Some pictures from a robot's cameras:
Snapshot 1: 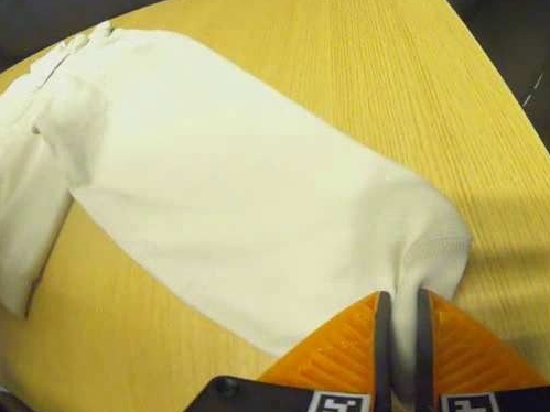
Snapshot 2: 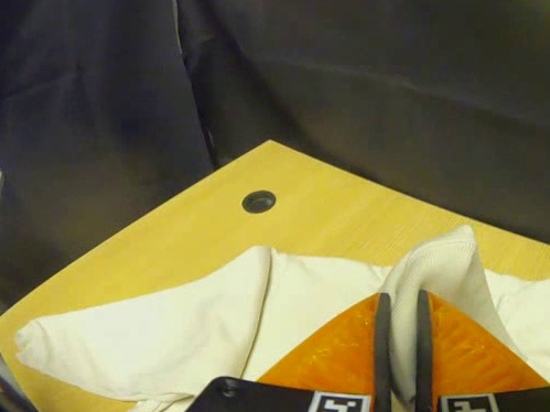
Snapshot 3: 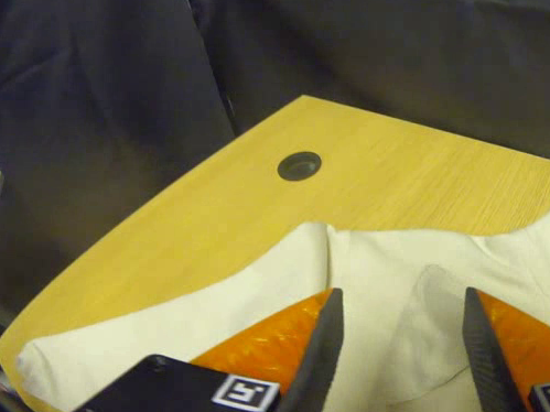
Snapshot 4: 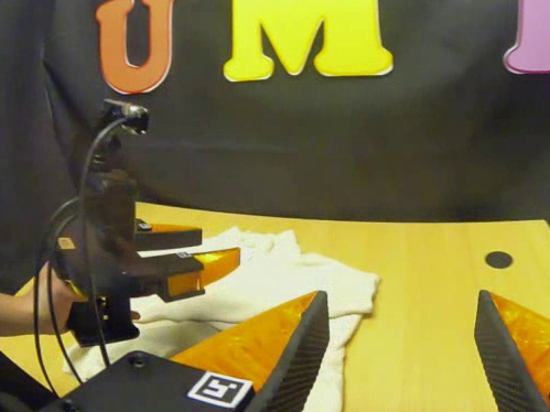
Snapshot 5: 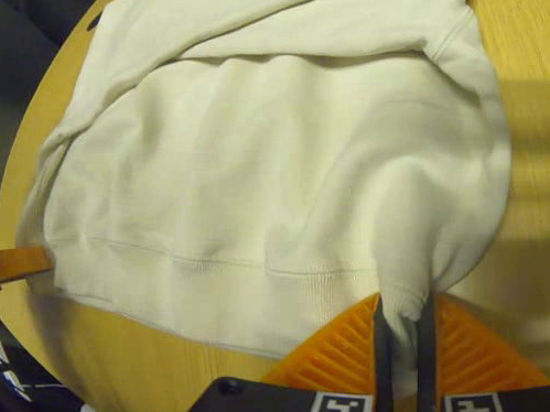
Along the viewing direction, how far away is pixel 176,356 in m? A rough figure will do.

0.20 m.

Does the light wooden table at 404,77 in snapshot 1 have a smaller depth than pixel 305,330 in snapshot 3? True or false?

False.

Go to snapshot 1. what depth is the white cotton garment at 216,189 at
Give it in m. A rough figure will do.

0.24 m.

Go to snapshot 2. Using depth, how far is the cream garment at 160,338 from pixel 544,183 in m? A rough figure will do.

0.52 m.

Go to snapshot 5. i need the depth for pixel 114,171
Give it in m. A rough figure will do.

0.26 m.

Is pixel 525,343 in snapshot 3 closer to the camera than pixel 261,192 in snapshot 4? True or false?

True.

